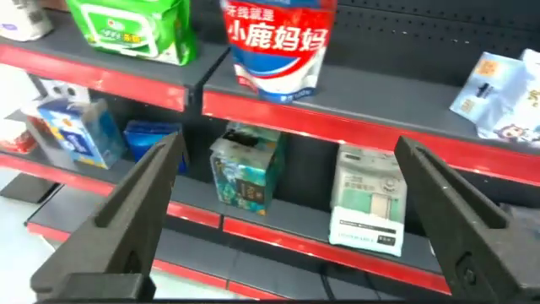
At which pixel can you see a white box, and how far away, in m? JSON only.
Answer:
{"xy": [367, 198], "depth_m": 0.695}

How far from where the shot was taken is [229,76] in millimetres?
473

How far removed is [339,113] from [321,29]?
123 millimetres

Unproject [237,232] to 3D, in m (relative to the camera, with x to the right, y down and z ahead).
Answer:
(-0.089, 0.199, 0.736)

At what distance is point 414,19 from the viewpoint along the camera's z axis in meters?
0.566

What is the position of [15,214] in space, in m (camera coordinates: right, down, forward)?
(-1.303, 0.286, 1.414)

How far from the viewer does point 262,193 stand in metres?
0.666

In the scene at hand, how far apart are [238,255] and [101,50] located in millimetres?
784

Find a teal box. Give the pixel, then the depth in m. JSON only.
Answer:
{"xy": [245, 165], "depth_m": 0.613}

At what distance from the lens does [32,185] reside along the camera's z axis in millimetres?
1503

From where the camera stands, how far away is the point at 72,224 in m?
1.158

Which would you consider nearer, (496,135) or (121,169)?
(496,135)

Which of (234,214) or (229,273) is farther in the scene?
(229,273)

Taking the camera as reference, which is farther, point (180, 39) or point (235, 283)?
point (235, 283)

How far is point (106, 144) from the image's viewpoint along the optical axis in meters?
0.803

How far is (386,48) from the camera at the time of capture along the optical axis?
0.568 meters

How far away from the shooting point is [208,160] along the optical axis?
81.7 centimetres

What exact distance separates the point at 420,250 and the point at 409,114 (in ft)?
1.459

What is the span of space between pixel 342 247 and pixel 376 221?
0.346 ft
